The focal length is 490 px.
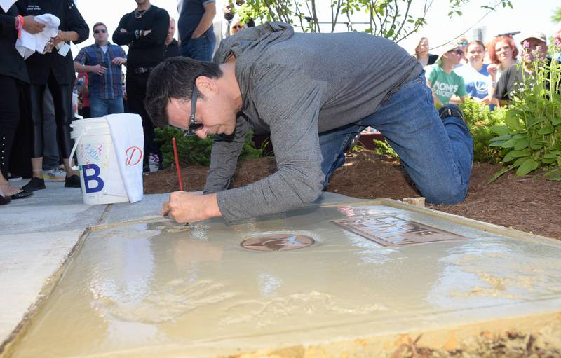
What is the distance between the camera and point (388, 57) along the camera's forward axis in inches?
100

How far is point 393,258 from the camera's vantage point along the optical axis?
59.9 inches

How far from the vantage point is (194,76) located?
6.30 ft

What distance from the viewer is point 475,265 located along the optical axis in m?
1.41

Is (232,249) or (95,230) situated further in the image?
(95,230)

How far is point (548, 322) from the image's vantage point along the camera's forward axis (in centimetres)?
106

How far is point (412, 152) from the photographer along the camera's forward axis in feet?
9.15

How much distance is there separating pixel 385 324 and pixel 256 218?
4.61 feet

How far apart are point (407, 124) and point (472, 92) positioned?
5220 millimetres

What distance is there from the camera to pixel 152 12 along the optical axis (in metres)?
5.23

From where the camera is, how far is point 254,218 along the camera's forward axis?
2.38 m

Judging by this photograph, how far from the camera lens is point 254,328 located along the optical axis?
1045 millimetres

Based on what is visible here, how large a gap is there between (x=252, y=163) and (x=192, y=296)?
10.3ft

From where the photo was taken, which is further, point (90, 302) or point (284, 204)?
point (284, 204)

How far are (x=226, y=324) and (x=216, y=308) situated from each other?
0.10m

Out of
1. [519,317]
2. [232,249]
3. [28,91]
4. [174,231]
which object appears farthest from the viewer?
[28,91]

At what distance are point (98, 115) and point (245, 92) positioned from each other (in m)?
4.70

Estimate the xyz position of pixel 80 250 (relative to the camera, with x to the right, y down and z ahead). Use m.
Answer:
(-0.77, 0.28, 1.89)

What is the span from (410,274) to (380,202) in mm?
1368

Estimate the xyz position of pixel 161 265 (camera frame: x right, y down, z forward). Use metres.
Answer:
(-0.38, 0.28, 1.58)

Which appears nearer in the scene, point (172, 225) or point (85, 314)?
point (85, 314)

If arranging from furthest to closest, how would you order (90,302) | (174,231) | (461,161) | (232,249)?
(461,161) → (174,231) → (232,249) → (90,302)

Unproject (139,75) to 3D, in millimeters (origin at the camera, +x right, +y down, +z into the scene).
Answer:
(-1492, -1101, 5219)
